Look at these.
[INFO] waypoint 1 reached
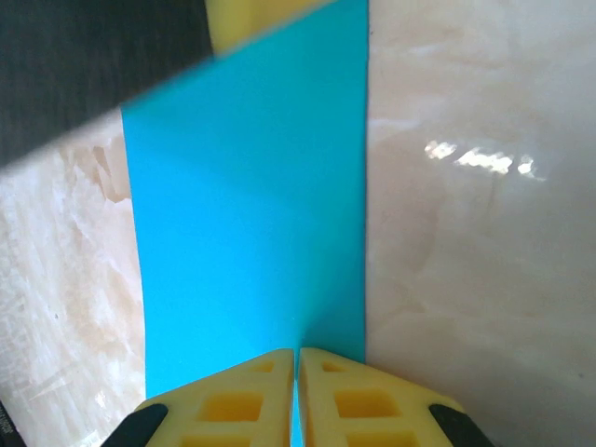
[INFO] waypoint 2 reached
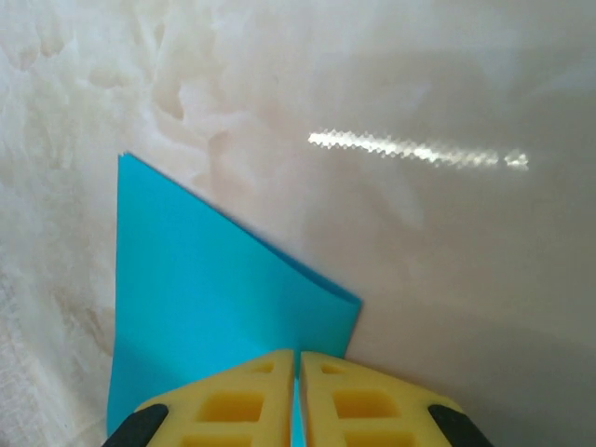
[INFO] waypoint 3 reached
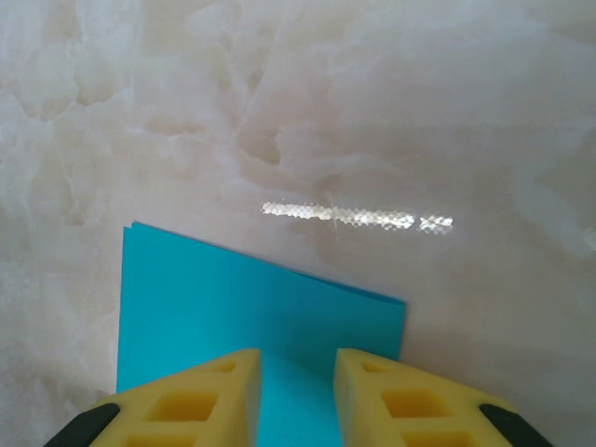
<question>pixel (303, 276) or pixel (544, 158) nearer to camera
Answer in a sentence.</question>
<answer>Of pixel (544, 158) and pixel (303, 276), the one nearer the lens is pixel (544, 158).</answer>
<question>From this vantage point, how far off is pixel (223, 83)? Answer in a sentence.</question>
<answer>The distance between the lens and pixel (223, 83) is 0.101 m.</answer>
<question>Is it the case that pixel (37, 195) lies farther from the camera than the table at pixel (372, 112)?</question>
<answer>Yes</answer>
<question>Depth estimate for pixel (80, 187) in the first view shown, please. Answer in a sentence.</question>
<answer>The distance from the camera to pixel (80, 187) in the first view shown is 0.156 m.</answer>
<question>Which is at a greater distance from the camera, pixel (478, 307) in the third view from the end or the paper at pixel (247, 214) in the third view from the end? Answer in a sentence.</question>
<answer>Of pixel (478, 307) in the third view from the end and the paper at pixel (247, 214) in the third view from the end, the one with the larger depth is the paper at pixel (247, 214) in the third view from the end.</answer>
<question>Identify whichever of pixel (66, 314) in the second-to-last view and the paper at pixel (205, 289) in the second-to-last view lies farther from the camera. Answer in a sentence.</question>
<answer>As for pixel (66, 314) in the second-to-last view and the paper at pixel (205, 289) in the second-to-last view, the farther away is pixel (66, 314) in the second-to-last view.</answer>
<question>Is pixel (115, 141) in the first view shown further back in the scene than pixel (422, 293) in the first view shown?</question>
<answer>Yes</answer>
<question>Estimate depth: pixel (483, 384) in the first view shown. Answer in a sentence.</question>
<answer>Judging by eye, pixel (483, 384) in the first view shown is 0.065 m from the camera.</answer>
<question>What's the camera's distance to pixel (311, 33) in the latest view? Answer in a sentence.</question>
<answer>Pixel (311, 33) in the latest view lies at roughly 0.088 m from the camera.</answer>
